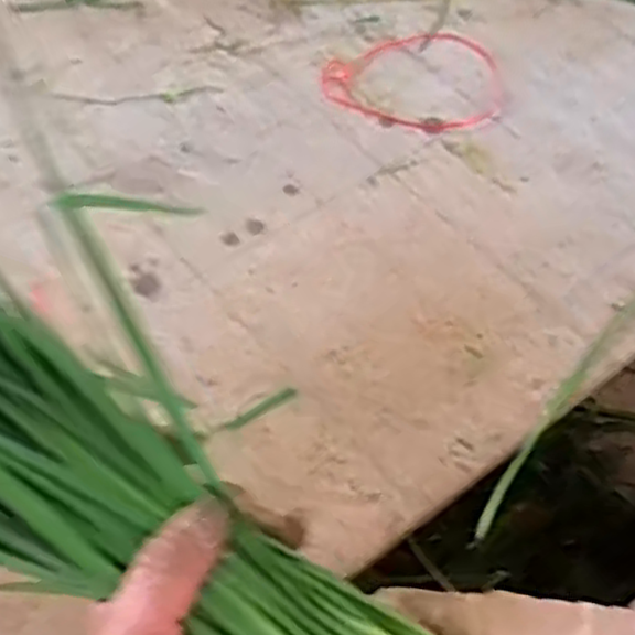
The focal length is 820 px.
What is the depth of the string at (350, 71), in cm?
61.6
